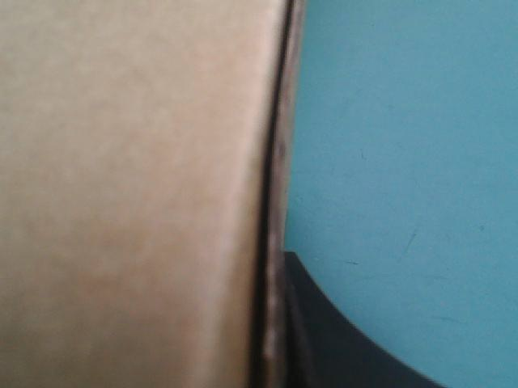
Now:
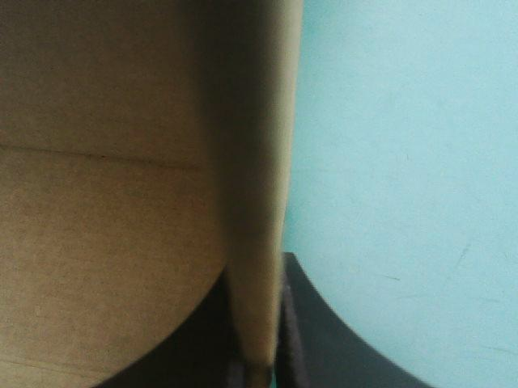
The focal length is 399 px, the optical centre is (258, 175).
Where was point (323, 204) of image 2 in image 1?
[291, 203]
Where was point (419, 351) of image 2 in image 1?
[377, 323]
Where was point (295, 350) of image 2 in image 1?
on the gripper
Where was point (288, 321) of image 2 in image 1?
on the gripper
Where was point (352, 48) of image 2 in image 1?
[310, 60]
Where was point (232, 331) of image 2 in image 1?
on the gripper
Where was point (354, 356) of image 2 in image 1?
on the gripper
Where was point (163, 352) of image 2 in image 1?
on the gripper
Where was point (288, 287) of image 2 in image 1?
on the gripper
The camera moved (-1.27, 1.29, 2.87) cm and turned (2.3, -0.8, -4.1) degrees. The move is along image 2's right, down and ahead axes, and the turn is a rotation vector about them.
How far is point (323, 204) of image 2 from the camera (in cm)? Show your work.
In image 1: (291, 203)
Lens distortion: small
With the camera's turn undone = (291, 203) rotated by (-2.3, 0.8, 4.1) degrees = (294, 222)
Shift in x = 294 − 323 = -29 px
Pixels from centre = 294 − 258 = 36 px
Depth = (focal length × move right − pixels from centre × move ahead) ÷ shift = (399 × (-1.27) − 36 × 2.87) ÷ (-29) = (-506.73 − 103.32) ÷ (-29) = -610.05 ÷ (-29) = 21.0 cm
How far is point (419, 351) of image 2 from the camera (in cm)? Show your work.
In image 1: (377, 323)
Lens distortion: small
With the camera's turn undone = (377, 323) rotated by (-2.3, 0.8, 4.1) degrees = (373, 351)
Shift in x = 373 − 419 = -46 px
Pixels from centre = 373 − 258 = 115 px
Depth = (focal length × move right − pixels from centre × move ahead) ÷ shift = (399 × (-1.27) − 115 × 2.87) ÷ (-46) = (-506.73 − 330.05) ÷ (-46) = -836.78 ÷ (-46) = 18.2 cm
